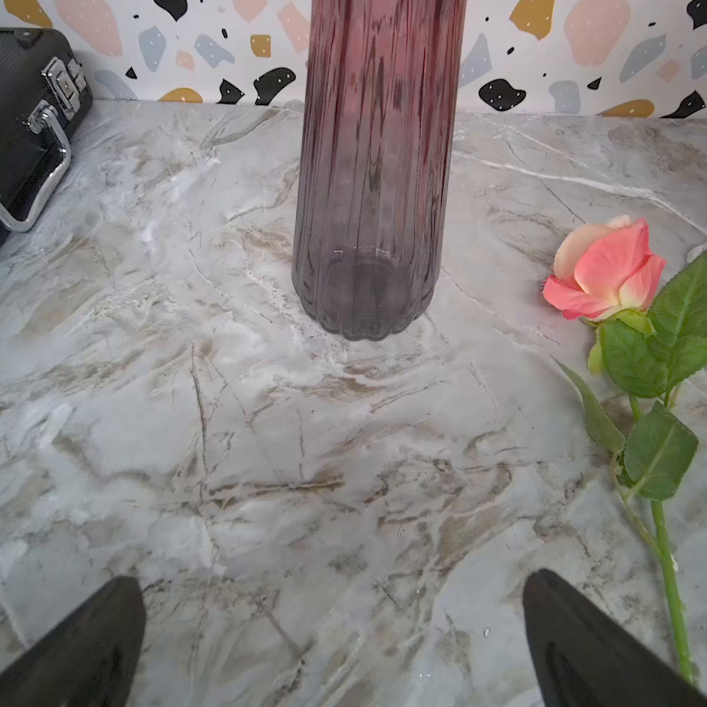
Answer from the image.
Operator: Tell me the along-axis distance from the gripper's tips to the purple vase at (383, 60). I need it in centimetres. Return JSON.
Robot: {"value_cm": 13.4}
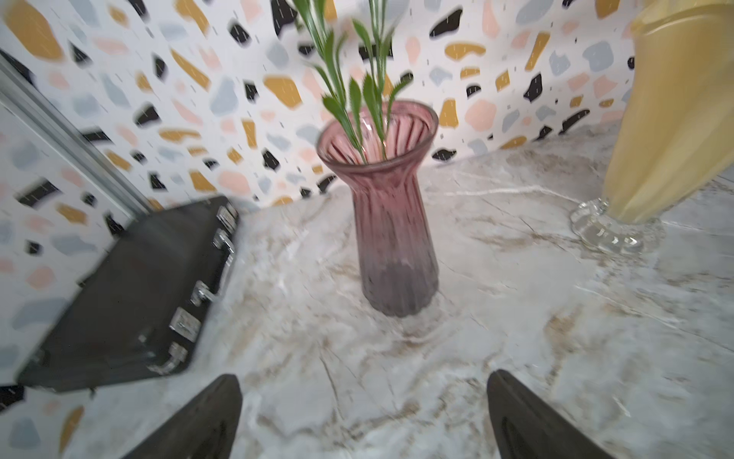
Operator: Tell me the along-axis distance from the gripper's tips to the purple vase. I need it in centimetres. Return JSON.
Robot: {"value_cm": 17.7}
